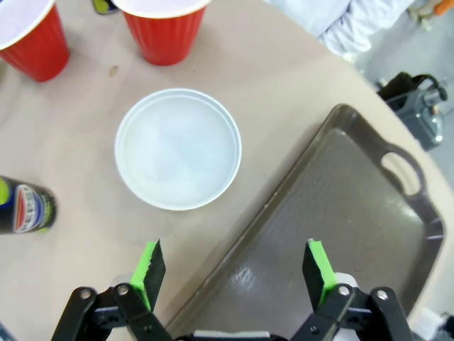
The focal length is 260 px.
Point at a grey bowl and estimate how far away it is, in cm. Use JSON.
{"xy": [178, 148], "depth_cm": 27.0}
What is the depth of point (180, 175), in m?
0.27
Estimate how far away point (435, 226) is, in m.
0.31
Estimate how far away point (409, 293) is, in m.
0.29
